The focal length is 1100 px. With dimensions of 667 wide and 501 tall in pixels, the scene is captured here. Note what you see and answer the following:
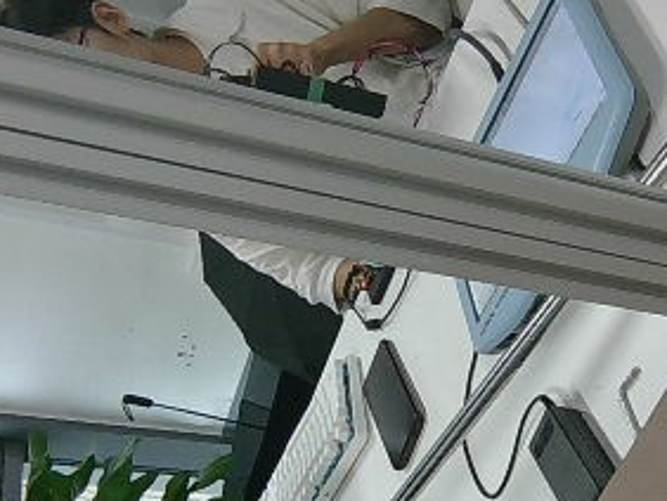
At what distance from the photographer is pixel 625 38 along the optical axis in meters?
0.91

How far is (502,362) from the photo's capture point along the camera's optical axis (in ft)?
2.90

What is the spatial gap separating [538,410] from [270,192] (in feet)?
1.67

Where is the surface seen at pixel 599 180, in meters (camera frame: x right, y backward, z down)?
(0.131, -0.539, -0.035)

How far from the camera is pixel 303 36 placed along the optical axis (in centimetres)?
158.0

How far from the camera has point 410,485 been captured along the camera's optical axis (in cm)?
97.8

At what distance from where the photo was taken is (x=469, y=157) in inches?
20.16

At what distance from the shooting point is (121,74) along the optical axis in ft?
1.52

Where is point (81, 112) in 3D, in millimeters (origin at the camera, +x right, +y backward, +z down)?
(-100, -460, -55)

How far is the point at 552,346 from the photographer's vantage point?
92.5cm

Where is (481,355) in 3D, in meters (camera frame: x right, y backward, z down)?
(0.142, -1.045, 0.101)

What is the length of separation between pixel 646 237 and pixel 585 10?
0.42 metres

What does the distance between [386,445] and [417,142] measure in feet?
2.45

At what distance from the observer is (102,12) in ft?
5.00

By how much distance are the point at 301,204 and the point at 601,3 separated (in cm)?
55.7

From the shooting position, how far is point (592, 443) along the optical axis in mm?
827
